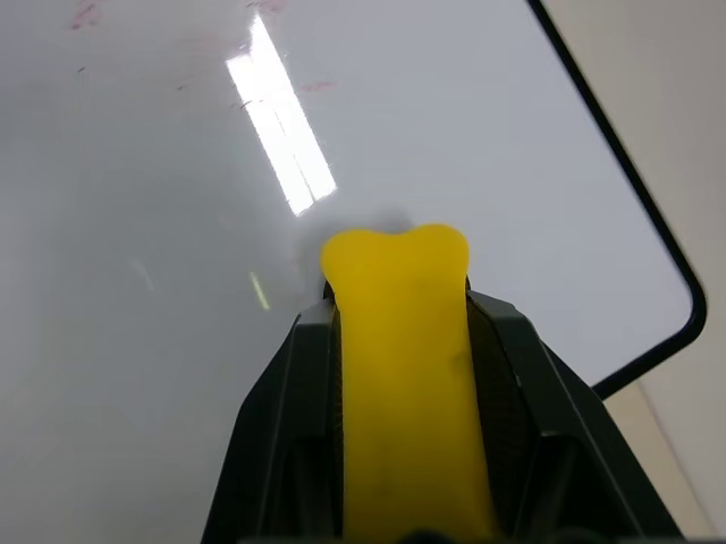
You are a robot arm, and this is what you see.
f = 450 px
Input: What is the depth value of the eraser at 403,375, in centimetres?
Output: 8.5 cm.
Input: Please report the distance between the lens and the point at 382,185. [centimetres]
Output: 11.8 cm.
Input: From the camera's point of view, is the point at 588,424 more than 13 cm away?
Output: No.
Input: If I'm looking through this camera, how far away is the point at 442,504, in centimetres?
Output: 7.5 cm.
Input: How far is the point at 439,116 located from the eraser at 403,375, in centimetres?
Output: 7.4 cm.
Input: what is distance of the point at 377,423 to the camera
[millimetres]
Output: 80 mm.
